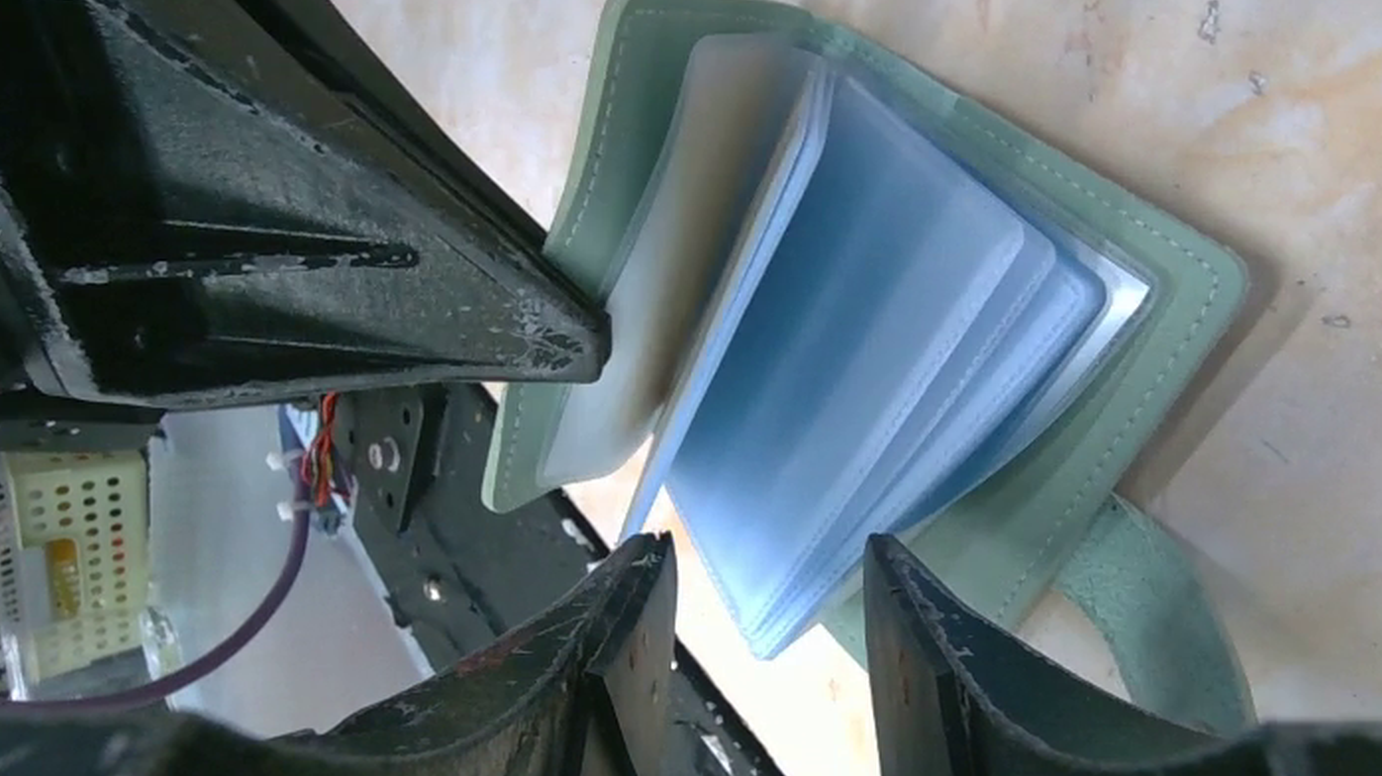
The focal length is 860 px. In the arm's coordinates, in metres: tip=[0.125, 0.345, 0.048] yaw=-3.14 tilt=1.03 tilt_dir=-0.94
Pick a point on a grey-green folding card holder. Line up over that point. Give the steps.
Grey-green folding card holder: pixel (1040, 535)
Going straight down, the gripper lands at: (815, 539)
Gap right in the picture ≈ 0.035 m
Gap up in the picture ≈ 0.004 m
Picture right, in the arm's axes = (cos(yaw), sin(yaw)) = (cos(-3.14), sin(-3.14)) = (-1.000, -0.002)
Picture up, in the arm's axes = (-sin(yaw), cos(yaw)) = (0.002, -1.000)
Move = gap right × picture right + gap up × picture up = 0.035 × (-1.000, -0.002) + 0.004 × (0.002, -1.000) = (-0.035, -0.004) m
Target = tip + move = (0.125, 0.345) + (-0.035, -0.004) = (0.090, 0.341) m
Distance to move = √((-0.035)² + (-0.004)²) = 0.035 m
Lined up already (within 0.02 m)? 0.035 ≥ 0.02, so no
